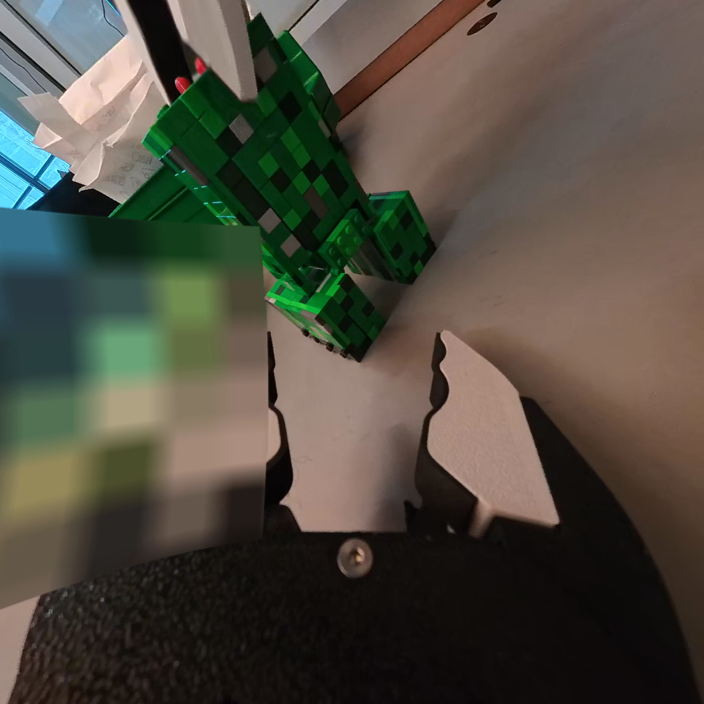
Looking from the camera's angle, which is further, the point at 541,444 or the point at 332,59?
the point at 332,59

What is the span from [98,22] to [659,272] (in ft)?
14.717

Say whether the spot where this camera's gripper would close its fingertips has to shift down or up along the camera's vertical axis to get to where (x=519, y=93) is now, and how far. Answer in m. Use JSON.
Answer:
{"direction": "up", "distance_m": 0.211}

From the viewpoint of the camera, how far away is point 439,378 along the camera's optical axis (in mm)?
99

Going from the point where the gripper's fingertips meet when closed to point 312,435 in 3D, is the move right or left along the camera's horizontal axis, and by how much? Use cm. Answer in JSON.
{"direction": "left", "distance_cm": 2.5}

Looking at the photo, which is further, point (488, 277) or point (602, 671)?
point (488, 277)

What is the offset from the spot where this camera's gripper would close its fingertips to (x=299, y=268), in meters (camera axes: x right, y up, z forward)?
(-0.030, 0.037, 0.020)

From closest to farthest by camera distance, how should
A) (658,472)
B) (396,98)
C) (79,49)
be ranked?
(658,472)
(396,98)
(79,49)

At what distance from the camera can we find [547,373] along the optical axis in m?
0.130

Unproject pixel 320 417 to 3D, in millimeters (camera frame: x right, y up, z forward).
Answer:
(-20, -42, 188)

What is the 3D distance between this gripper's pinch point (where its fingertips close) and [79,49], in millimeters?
4551

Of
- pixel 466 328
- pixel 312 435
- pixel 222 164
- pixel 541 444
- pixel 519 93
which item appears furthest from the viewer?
pixel 519 93

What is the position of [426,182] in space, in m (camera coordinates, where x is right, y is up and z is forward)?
(0.065, 0.149, 0.259)

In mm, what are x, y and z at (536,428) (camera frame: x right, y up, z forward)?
(49, -20, 79)

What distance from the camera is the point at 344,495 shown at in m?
0.153

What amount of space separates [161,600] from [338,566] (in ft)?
0.088

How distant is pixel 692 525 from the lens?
0.287 ft

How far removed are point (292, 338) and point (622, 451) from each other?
0.212 metres

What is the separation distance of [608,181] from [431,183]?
0.129 meters

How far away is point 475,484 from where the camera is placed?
0.065 m

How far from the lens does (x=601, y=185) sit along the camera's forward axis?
16.3 cm

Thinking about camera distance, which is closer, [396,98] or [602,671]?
[602,671]

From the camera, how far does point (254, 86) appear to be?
0.339ft

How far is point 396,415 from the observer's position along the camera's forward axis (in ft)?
0.525

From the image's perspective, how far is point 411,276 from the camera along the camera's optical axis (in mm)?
203

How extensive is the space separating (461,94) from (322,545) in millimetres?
412

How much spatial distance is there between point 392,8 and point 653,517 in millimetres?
856
